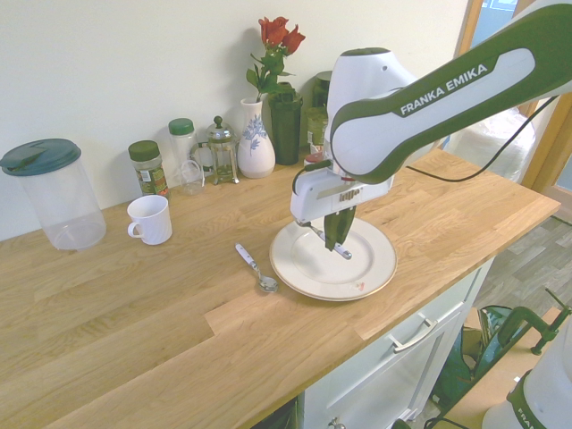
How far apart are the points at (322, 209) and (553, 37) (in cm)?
36.5
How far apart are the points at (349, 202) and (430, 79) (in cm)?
29.5
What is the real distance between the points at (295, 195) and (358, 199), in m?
0.125
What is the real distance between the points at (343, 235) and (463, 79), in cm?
38.6
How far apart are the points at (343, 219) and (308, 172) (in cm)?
13.9
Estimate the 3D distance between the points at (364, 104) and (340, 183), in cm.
19.8
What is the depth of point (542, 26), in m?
0.267
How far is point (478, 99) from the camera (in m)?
0.308
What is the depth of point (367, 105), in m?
0.378
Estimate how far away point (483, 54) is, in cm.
29.5
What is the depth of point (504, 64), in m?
0.288
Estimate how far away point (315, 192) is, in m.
0.548
